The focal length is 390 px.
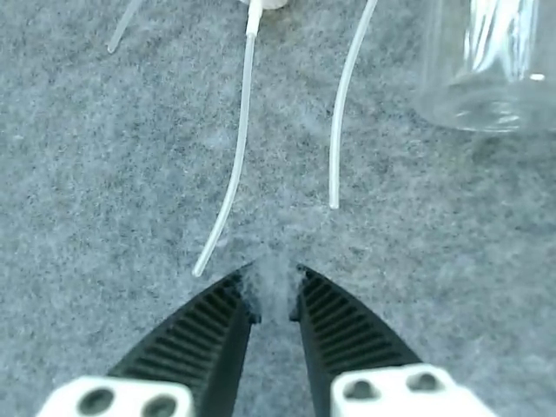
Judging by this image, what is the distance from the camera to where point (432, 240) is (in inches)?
5.09

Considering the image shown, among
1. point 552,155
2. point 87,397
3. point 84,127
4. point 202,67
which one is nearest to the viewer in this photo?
point 87,397

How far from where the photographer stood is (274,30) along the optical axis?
6.08 inches

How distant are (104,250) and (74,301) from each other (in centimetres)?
2.9

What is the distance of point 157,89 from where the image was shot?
173 mm

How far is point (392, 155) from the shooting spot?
0.136 metres

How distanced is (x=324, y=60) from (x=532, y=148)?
0.248ft

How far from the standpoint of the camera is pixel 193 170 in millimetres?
163

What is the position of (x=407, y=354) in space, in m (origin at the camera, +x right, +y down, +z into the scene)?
(0.028, 0.032, 0.085)

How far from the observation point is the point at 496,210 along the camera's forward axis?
0.405 feet

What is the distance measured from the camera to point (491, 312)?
0.122 meters

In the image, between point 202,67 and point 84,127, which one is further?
point 84,127

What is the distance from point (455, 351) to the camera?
0.408 ft

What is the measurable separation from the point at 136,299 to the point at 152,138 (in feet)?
0.229

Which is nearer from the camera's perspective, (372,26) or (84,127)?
(372,26)

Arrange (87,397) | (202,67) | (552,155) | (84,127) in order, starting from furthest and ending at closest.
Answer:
(84,127) → (202,67) → (552,155) → (87,397)

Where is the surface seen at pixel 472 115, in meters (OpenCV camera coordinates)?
(0.063, -0.030, 0.127)

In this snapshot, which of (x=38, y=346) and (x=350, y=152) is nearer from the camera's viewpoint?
(x=350, y=152)

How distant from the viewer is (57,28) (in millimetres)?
198

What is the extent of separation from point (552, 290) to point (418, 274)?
1.49 inches

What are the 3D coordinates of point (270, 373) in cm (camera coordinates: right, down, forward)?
(-0.2, 6.1, 14.5)

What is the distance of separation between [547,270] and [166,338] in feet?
0.363
